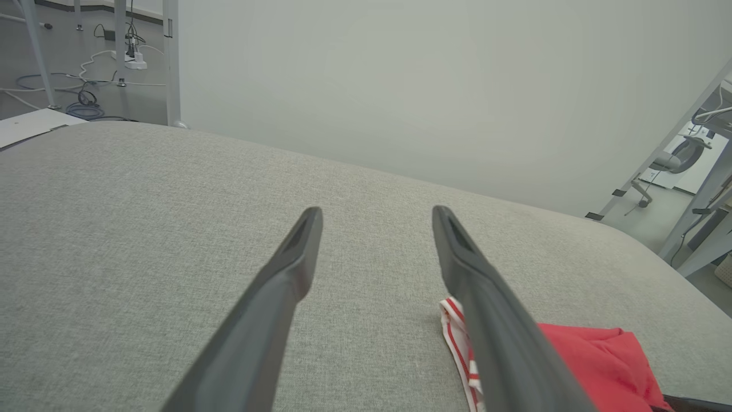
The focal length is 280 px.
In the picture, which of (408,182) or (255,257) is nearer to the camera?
(255,257)

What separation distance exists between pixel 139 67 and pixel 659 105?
2178 mm

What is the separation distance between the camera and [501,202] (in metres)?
0.519

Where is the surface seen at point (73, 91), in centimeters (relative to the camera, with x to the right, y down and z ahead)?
(-124.1, -44.2, 111.0)

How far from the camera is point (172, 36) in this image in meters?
0.545

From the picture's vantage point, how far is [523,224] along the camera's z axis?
1.456ft

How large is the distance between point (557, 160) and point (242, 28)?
31.78 inches

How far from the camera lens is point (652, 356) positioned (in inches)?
11.09

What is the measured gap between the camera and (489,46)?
570mm

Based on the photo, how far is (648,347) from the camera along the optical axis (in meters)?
0.291

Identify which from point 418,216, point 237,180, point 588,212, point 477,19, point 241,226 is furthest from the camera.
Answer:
point 588,212

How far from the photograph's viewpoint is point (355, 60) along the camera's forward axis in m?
0.579

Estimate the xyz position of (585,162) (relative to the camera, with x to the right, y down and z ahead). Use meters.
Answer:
(0.589, -0.089, 0.732)

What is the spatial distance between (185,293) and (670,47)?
0.970 meters

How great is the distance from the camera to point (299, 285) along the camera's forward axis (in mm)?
79

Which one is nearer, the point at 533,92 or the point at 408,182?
the point at 408,182

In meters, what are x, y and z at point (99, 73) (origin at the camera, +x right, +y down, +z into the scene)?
(-1.332, -0.612, 1.322)

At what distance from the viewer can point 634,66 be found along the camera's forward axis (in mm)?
594

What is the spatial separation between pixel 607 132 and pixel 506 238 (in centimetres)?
55.8

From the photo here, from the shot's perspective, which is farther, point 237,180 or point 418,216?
point 418,216

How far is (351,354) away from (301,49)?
567 millimetres

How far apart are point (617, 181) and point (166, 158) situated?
41.42 inches

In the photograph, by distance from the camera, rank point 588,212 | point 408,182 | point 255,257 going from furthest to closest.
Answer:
1. point 588,212
2. point 408,182
3. point 255,257
